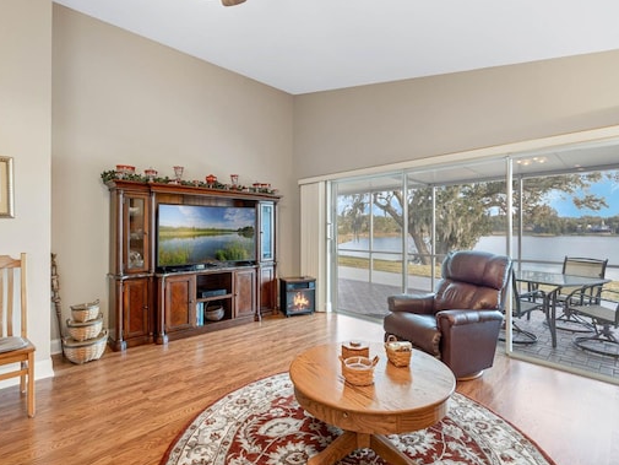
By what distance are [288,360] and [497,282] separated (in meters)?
2.14

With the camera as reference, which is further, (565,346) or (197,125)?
(197,125)

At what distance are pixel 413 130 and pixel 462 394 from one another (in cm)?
307

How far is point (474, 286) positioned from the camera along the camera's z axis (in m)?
3.22

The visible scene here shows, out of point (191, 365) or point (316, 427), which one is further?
point (191, 365)

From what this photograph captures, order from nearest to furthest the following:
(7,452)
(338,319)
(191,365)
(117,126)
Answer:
(7,452), (191,365), (117,126), (338,319)

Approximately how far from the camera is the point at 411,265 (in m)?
4.57

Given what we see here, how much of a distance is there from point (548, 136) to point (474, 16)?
4.35 ft

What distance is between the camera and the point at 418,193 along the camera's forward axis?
4.53m

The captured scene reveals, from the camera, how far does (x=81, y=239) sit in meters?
3.68

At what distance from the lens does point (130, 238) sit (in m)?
3.73

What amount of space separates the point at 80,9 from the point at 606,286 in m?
6.37

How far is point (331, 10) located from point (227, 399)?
350 cm

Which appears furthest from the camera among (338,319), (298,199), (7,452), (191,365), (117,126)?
(298,199)

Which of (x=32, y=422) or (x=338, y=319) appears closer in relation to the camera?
(x=32, y=422)

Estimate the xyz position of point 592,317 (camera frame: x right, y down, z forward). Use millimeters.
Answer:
(2855, 851, 3245)

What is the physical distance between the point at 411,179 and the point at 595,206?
2029 mm

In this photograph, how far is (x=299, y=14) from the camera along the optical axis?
3175 mm

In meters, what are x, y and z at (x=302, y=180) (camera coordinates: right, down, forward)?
(-0.12, -0.87, 5.52)

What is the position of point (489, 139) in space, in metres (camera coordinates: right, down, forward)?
(1.97, -1.02, 3.53)

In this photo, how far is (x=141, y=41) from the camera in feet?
13.2

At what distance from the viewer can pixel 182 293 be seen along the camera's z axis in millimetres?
3957

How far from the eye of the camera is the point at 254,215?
4.79 meters
